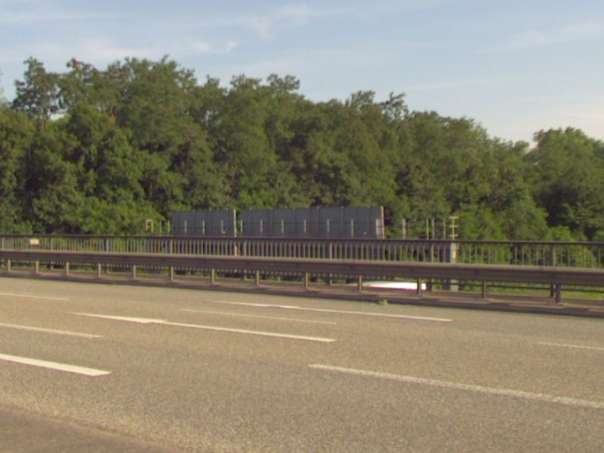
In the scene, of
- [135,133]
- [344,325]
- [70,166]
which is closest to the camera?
[344,325]

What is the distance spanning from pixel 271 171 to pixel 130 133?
42.4ft

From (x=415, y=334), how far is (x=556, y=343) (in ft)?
5.86

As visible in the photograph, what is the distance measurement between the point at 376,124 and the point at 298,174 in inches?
398

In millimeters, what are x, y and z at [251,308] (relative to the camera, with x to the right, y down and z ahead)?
(-934, 1423, 15838)

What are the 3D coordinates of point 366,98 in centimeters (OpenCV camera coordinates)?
(555, -1095, 7824)

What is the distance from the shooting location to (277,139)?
236ft

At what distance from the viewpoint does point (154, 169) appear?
188 feet

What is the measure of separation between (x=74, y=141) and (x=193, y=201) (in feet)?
32.8

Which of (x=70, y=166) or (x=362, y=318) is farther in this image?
(x=70, y=166)

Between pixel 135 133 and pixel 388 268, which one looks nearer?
pixel 388 268

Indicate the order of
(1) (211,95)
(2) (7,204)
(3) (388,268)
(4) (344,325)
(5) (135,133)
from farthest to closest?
(1) (211,95) → (5) (135,133) → (2) (7,204) → (3) (388,268) → (4) (344,325)

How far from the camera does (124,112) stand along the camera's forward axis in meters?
60.4

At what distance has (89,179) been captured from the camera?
54.6 metres

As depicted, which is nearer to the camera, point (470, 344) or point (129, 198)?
point (470, 344)

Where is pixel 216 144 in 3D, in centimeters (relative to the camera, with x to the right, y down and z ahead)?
(-638, -588, 6447)

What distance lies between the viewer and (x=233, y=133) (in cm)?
6823

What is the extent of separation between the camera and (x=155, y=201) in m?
60.6

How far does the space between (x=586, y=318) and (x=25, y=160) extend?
45789 millimetres

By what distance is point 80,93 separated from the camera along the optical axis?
58961 millimetres

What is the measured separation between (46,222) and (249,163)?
62.1 ft

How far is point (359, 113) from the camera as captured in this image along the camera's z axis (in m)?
77.6

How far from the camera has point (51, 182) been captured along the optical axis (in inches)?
2109
